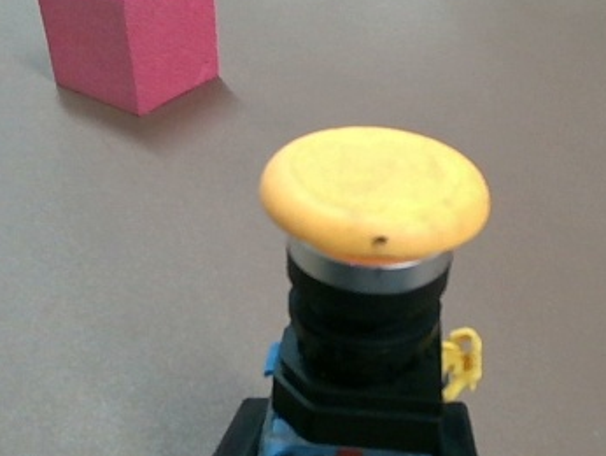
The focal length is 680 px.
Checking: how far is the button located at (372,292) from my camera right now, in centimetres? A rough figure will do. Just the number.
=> 11
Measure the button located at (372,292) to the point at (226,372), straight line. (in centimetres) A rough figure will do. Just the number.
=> 12
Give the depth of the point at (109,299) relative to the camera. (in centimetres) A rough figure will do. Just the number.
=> 24
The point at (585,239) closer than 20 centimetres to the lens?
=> No.
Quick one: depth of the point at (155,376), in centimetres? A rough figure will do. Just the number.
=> 22
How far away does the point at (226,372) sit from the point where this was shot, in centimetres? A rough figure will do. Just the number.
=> 22
